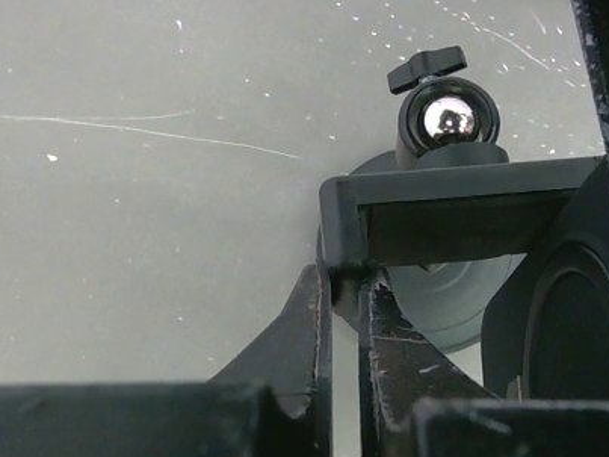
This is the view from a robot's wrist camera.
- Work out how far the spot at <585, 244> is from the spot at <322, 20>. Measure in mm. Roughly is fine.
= 281
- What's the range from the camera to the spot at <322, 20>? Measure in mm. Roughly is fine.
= 358
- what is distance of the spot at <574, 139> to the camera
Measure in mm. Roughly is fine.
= 318
